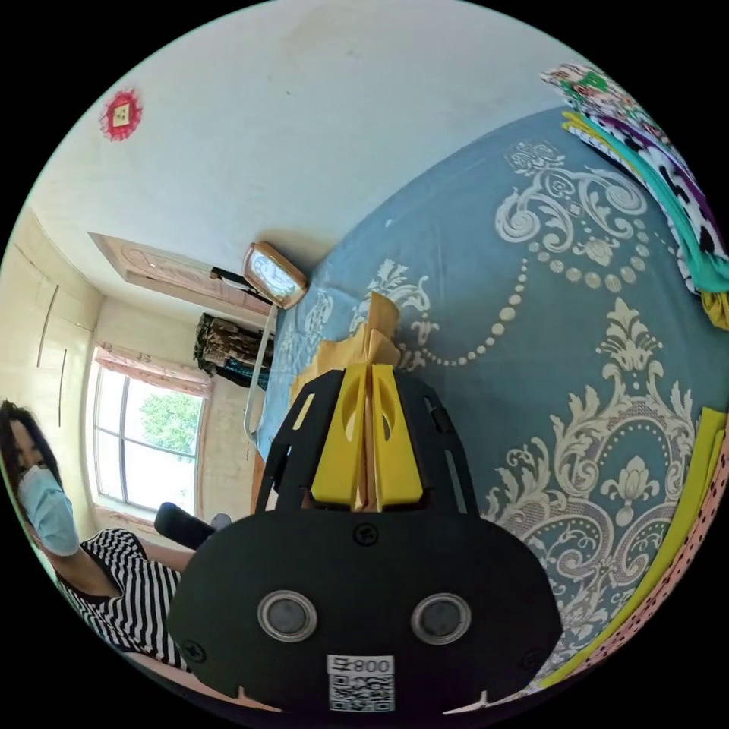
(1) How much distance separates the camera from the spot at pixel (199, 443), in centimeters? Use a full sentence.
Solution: The spot at pixel (199, 443) is at a depth of 284.3 centimeters.
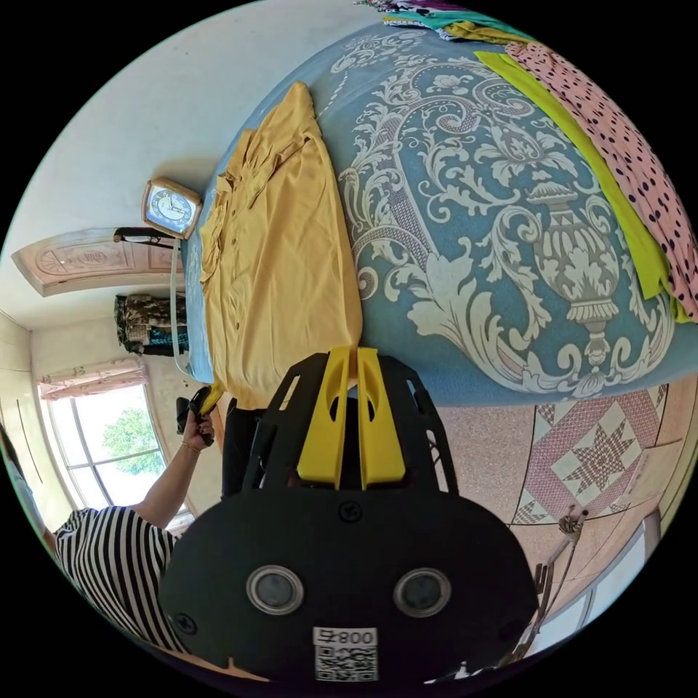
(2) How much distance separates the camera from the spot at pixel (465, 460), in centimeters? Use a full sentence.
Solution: The spot at pixel (465, 460) is at a depth of 70.7 centimeters.
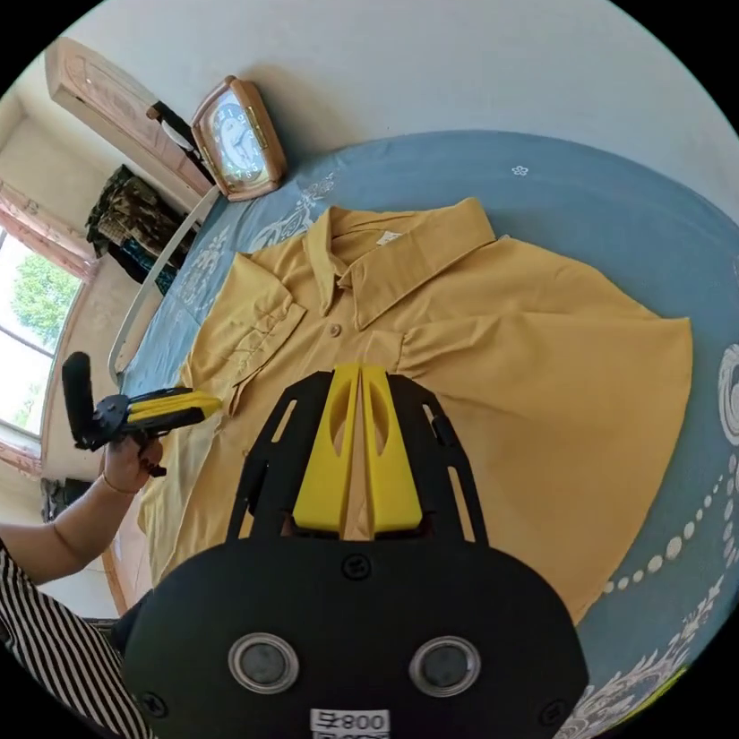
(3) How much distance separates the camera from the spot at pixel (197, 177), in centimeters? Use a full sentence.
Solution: The spot at pixel (197, 177) is at a depth of 120.5 centimeters.
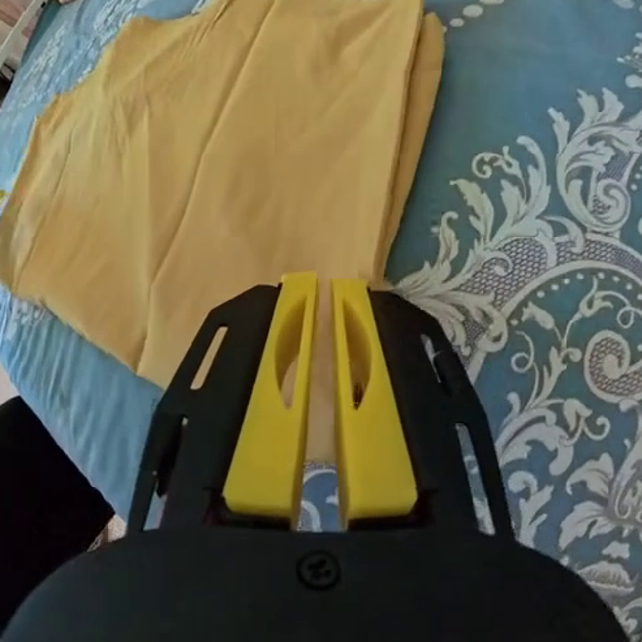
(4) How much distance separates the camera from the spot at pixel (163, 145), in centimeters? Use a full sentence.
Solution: The spot at pixel (163, 145) is at a depth of 32.5 centimeters.
